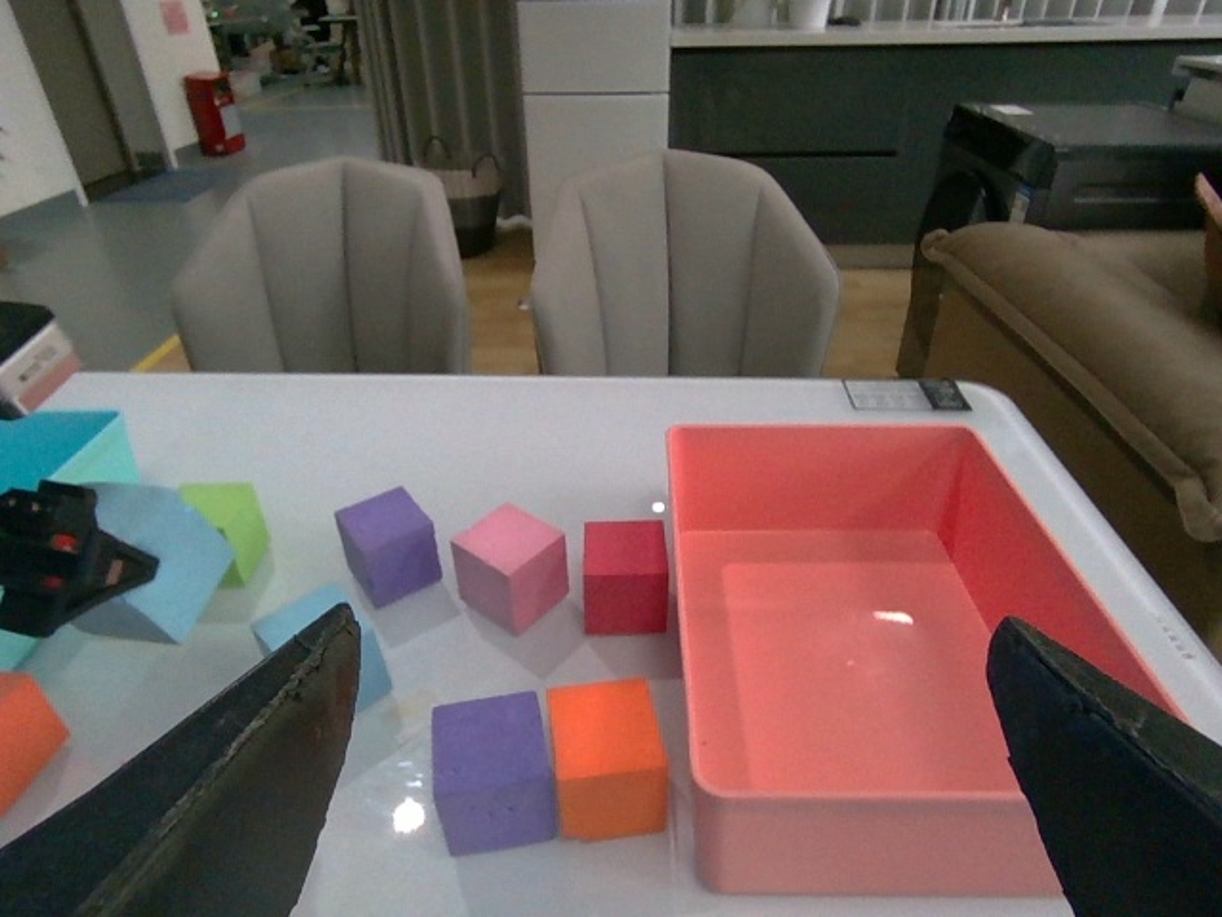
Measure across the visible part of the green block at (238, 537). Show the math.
Actual size ≈ 7.5 cm
Edge pixels: (214, 484), (253, 570)
Size in the image = √((253 − 214)² + (570 − 484)²) = 94 px
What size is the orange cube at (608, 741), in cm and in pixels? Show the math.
Actual size ≈ 8.5 cm
Edge pixels: (602, 682), (618, 836)
Size in the image = √((618 − 602)² + (836 − 682)²) = 155 px
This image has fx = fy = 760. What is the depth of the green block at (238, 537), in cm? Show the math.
Depth = focal length × actual size ÷ size in the image = 760 × 7.5 ÷ 94 = 60.6 cm
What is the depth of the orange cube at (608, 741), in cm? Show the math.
Depth = focal length × actual size ÷ size in the image = 760 × 8.5 ÷ 155 = 41.7 cm
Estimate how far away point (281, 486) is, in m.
0.733
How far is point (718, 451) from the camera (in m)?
0.618
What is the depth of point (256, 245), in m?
1.166
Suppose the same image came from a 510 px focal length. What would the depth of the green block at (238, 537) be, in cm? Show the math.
Depth = focal length × actual size ÷ size in the image = 510 × 7.5 ÷ 94 = 40.7 cm
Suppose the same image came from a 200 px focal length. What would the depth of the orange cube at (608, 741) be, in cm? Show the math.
Depth = focal length × actual size ÷ size in the image = 200 × 8.5 ÷ 155 = 11.0 cm
